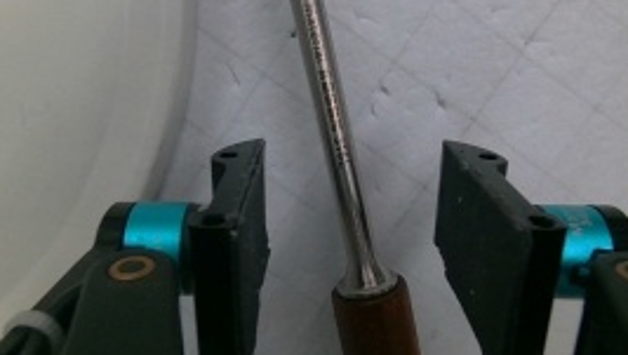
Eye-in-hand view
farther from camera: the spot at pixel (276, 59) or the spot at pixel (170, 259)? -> The spot at pixel (276, 59) is more distant.
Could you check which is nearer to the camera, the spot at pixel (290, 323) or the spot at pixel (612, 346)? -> Should be the spot at pixel (612, 346).
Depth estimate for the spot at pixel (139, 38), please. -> About 10.7 cm.
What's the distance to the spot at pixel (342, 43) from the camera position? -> It's about 11.9 cm away.
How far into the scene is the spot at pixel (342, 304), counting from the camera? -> Close to 11.1 cm.
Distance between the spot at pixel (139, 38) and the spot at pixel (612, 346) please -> 9.9 cm or so.
